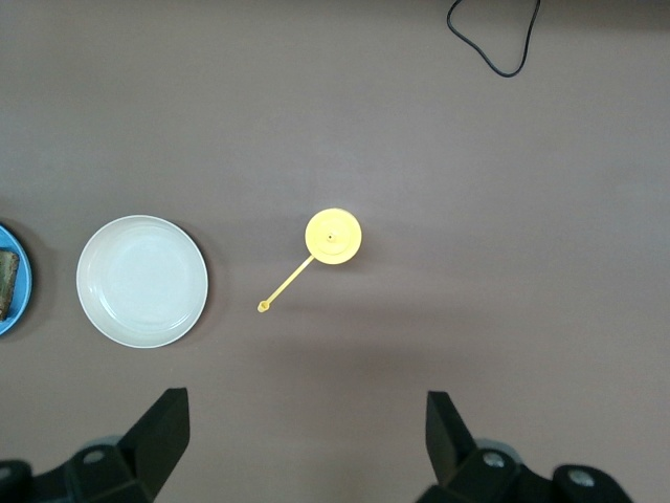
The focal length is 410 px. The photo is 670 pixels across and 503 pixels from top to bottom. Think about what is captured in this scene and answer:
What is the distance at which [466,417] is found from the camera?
0.62m

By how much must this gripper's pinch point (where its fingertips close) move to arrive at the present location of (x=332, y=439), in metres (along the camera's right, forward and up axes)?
(0.003, 0.464, -0.230)

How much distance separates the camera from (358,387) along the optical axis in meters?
0.62

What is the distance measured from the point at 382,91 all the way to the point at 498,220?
257 mm

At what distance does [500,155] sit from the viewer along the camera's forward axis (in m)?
0.60

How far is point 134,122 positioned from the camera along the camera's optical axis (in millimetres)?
608

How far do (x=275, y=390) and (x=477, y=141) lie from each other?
48.4 cm

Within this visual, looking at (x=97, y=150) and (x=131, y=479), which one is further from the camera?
(x=97, y=150)

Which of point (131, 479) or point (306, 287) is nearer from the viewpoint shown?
point (131, 479)

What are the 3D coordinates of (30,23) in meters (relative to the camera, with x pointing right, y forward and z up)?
(-0.459, 0.604, 0.344)

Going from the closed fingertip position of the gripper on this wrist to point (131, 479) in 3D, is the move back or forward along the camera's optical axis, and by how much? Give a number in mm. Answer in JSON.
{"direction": "back", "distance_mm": 60}

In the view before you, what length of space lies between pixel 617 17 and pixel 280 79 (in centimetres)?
49.6

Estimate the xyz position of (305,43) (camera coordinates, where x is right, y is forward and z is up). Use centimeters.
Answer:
(-4.8, 59.5, 31.0)

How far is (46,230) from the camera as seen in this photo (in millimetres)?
621

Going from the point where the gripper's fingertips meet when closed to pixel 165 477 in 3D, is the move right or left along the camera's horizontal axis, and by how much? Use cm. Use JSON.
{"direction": "left", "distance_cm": 4.4}

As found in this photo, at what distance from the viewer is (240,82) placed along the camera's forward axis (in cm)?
60.0

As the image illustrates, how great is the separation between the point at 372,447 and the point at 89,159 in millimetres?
621

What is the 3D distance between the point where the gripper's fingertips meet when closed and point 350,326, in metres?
0.46

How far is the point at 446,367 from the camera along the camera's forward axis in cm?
61.6

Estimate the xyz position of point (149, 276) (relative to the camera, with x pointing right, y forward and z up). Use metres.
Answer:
(-0.287, 0.615, -0.035)

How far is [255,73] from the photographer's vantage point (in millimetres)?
599

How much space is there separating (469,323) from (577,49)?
430mm

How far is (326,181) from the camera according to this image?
60.6 centimetres

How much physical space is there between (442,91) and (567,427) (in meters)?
0.54
